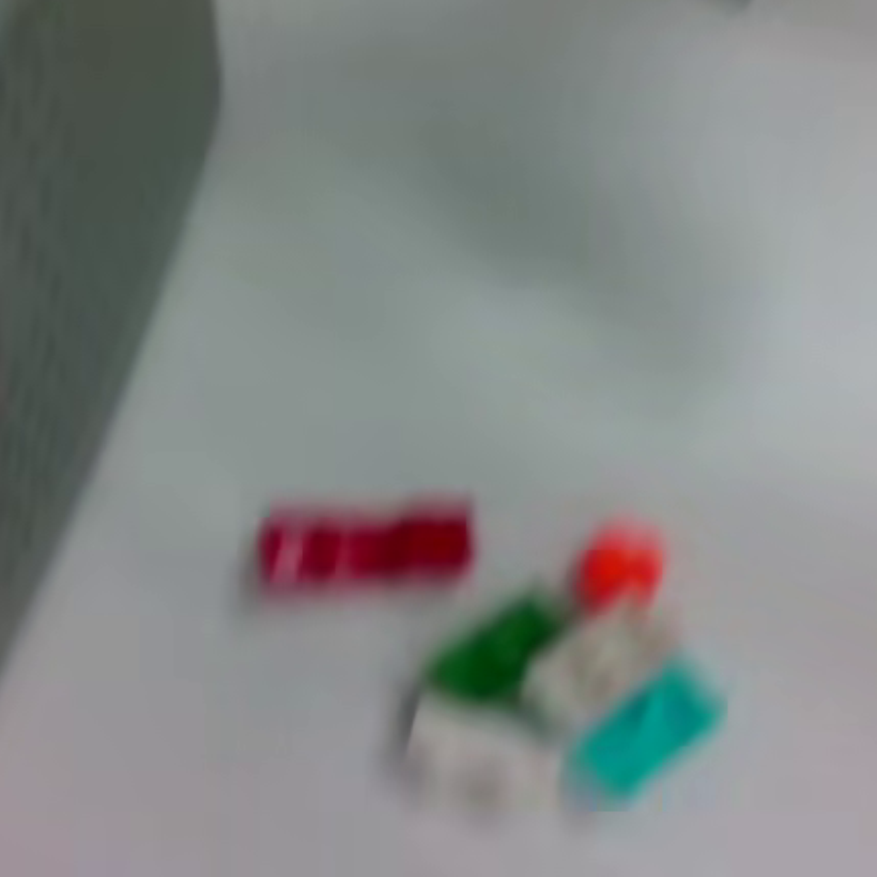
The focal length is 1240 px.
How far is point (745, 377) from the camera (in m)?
0.31
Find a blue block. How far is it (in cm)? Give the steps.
Position in the image: (673, 712)
Edge pixels: (590, 782), (705, 683)
Apparent span = sqrt((705 - 590)**2 + (782 - 683)**2) = 152 px
Physical span ~ 3.3 cm
Distance = focal length * physical span / apparent span = 1240 * 3.3 / 152 = 26.9 cm
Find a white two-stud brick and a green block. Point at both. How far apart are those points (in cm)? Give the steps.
White two-stud brick: pixel (610, 657), depth ~ 26.6 cm
Green block: pixel (483, 667), depth ~ 27.7 cm
Offset in the image plane ~ 2.6 cm
Depth offset = 27.7 - 26.6 = 1.1 cm
Total distance = sqrt(offset in the image plane**2 + depth offset**2) = sqrt(2.6**2 + 1.1**2) = 2.8 cm
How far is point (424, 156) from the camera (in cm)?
33.8
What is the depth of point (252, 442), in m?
0.31
